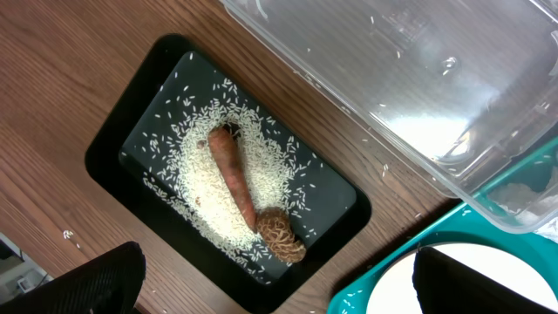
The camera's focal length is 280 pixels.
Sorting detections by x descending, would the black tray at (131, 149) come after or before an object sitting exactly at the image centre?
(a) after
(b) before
(a)
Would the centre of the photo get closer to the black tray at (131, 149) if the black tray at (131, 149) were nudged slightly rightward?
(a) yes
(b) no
(a)
